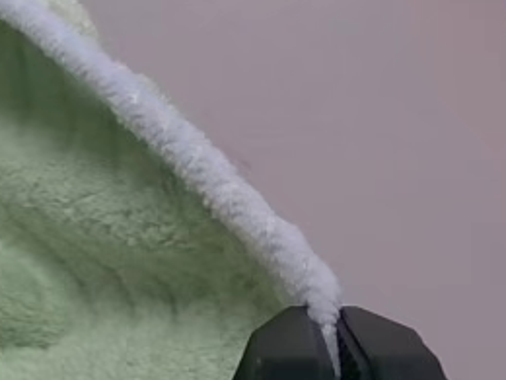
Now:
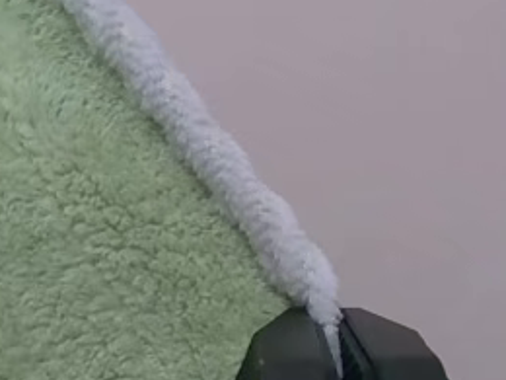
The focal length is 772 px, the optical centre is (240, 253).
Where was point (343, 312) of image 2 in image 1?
on the gripper
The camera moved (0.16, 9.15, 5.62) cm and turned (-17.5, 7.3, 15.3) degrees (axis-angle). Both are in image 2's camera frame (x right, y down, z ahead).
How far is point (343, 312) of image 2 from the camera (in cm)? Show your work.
Match in image 1: it moves with the camera, so can't triangulate
Estimated depth ≈ 8.4 cm
